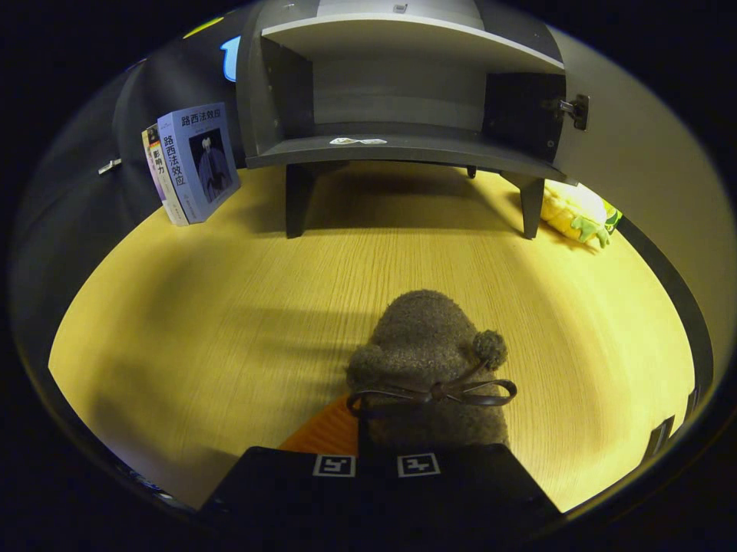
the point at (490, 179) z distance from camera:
18.7 in
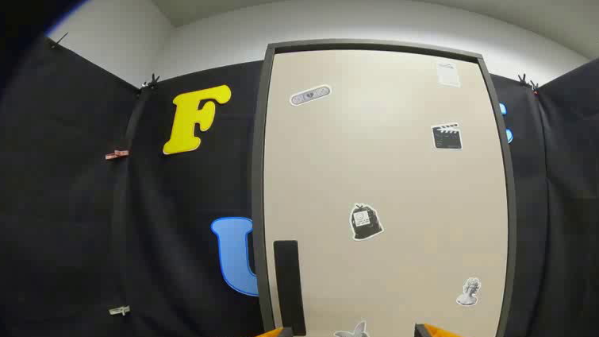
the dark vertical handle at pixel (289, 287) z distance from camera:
12.2 in
